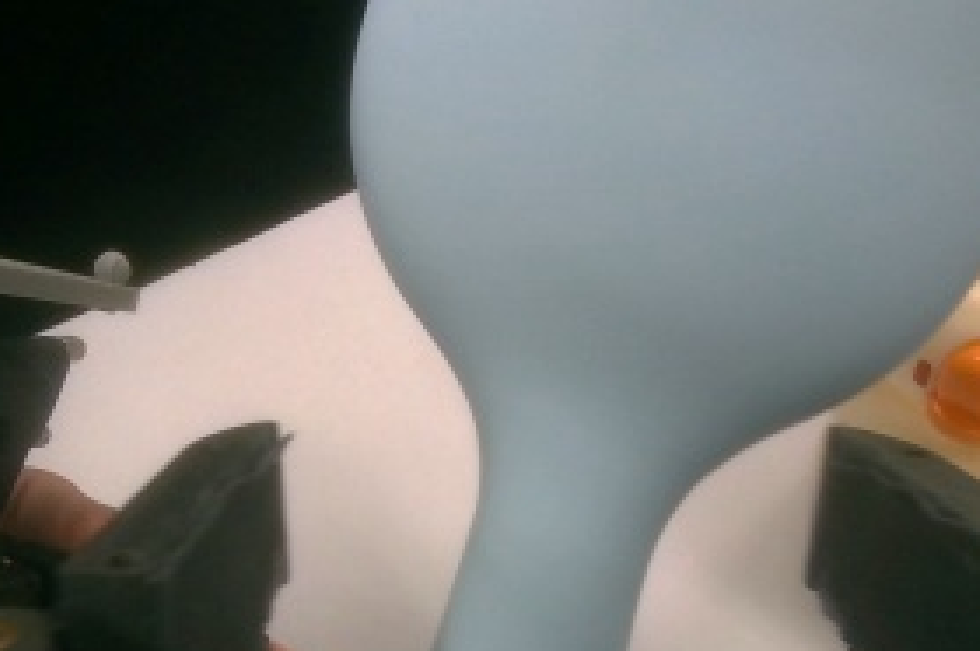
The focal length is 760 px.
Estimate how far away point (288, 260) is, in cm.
41.7
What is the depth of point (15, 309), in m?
0.13
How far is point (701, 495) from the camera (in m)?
0.26
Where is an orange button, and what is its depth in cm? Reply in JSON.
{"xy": [978, 386], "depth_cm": 15.3}
